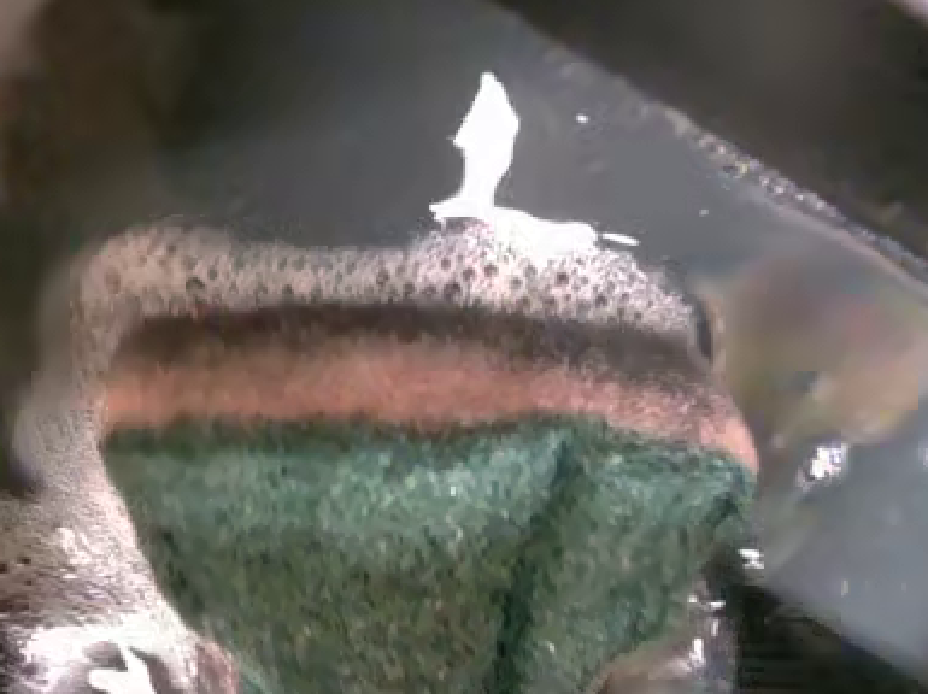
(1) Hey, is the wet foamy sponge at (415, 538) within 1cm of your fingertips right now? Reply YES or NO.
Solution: NO
